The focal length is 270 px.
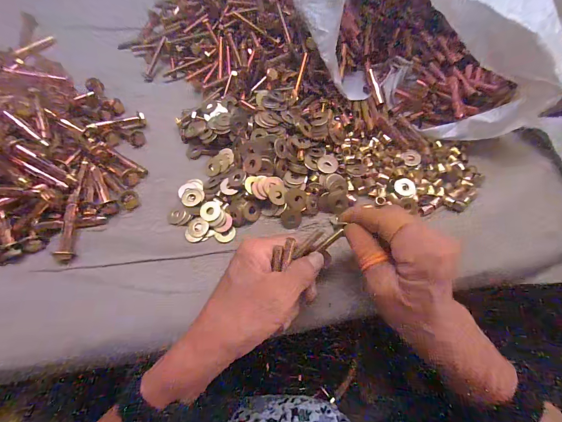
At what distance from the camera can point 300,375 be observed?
1.066 ft

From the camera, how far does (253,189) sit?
0.897 ft

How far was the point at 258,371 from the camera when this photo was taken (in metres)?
0.322

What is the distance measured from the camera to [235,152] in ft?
1.008

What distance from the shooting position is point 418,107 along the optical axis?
0.318 m

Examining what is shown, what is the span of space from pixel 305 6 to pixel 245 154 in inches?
6.95

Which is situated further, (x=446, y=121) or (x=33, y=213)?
(x=446, y=121)

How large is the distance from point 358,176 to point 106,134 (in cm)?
29.3

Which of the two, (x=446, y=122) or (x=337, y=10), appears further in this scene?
(x=446, y=122)

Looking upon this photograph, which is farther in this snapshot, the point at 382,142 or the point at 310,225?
the point at 382,142

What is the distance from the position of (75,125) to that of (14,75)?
77 millimetres

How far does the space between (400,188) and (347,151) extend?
7.1 cm

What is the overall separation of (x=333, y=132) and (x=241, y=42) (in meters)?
0.170

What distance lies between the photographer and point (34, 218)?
268 millimetres

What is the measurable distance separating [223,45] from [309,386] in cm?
43.2

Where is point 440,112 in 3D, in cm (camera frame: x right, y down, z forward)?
(17.9, -11.1, 30.6)

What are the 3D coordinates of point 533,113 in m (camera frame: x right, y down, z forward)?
(0.232, -0.090, 0.249)

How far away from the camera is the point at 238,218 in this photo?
0.922 feet

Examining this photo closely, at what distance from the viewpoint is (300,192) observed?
0.938ft

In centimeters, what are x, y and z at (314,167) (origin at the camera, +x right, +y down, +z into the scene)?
(3.6, -4.7, 29.2)

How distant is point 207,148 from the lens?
321mm
